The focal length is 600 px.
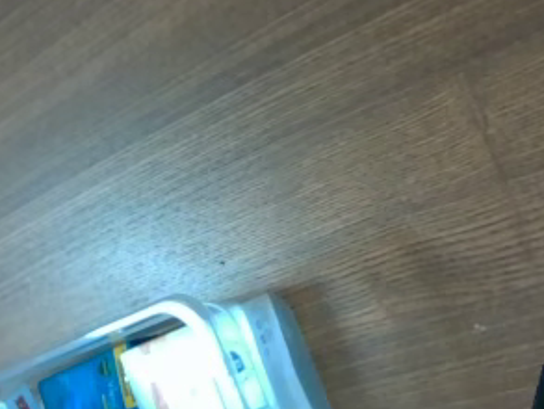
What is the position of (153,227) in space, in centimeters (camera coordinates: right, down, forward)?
(-7.3, 1.4, 36.8)

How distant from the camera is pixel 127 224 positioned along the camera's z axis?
37.7 centimetres

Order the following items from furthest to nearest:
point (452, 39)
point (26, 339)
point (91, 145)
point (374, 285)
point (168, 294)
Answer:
point (26, 339) > point (91, 145) > point (168, 294) > point (374, 285) > point (452, 39)

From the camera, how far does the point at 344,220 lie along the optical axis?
0.315 meters

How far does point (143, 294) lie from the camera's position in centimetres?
37.2

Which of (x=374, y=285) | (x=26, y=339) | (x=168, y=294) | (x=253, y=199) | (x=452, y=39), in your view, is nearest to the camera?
(x=452, y=39)

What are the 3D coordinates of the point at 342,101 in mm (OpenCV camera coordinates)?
(37, -54, 313)

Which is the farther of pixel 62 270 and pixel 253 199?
pixel 62 270

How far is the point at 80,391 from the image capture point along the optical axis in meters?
0.348

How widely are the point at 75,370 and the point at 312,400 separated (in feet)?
0.456

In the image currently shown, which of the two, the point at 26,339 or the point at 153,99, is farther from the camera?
the point at 26,339

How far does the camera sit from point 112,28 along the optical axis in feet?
1.244

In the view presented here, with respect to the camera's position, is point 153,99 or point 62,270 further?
point 62,270

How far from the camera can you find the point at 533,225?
0.276m

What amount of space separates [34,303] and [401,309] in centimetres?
25.3

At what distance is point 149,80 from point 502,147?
208 mm

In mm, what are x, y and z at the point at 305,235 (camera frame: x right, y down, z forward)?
(18, 16, 324)

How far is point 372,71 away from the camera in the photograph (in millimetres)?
306

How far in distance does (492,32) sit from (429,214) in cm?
9.1

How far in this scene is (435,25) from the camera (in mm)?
292

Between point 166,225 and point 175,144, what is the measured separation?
50mm

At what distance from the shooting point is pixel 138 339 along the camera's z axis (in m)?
0.351

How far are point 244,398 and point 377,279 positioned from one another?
8.7cm
